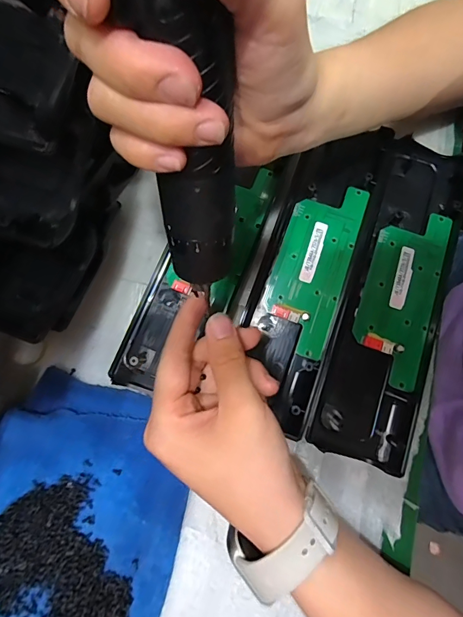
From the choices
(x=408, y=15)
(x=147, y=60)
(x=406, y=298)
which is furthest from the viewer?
(x=406, y=298)

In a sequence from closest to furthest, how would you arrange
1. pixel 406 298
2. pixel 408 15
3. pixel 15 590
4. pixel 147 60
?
pixel 147 60, pixel 408 15, pixel 406 298, pixel 15 590

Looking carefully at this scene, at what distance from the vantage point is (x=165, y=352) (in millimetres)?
237

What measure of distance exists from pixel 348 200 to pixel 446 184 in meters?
0.088

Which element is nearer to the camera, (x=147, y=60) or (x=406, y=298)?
(x=147, y=60)

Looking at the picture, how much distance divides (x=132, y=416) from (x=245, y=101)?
0.768ft

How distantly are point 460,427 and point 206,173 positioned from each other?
0.369m

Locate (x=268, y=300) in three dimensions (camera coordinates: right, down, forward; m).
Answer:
(0.031, -0.010, 0.295)

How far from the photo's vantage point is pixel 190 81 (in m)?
0.117

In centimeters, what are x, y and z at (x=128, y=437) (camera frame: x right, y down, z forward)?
(-6.8, 8.6, 30.3)

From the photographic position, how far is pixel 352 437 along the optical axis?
28.7 cm

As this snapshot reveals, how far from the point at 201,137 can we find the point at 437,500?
49.4 centimetres

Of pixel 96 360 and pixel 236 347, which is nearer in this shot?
pixel 236 347

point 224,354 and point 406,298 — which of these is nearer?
point 224,354

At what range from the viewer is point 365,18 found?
0.997 ft

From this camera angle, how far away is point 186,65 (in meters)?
0.117

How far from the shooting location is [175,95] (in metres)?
0.121

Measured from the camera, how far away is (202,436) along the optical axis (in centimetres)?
21.6

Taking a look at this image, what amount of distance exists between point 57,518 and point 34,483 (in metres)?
0.029

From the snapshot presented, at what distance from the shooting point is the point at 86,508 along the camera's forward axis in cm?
30.8

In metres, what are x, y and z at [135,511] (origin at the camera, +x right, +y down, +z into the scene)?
(-0.060, 0.132, 0.298)

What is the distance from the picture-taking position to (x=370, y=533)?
0.288m

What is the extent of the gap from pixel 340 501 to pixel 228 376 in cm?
14.1
